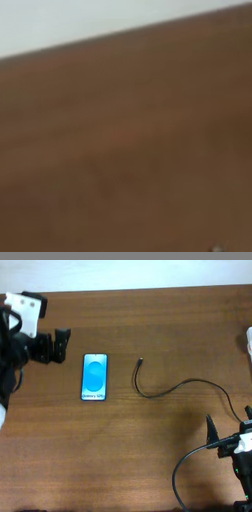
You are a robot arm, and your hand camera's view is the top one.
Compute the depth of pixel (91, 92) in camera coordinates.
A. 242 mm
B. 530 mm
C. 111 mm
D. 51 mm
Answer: B
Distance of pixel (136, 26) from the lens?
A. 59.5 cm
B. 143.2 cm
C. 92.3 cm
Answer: A
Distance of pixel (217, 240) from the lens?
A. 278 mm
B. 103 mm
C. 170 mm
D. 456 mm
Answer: D
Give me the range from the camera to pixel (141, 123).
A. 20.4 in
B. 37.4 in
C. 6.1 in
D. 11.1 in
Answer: A
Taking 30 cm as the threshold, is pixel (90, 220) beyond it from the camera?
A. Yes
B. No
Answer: A
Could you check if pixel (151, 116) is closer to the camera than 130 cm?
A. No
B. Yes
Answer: B
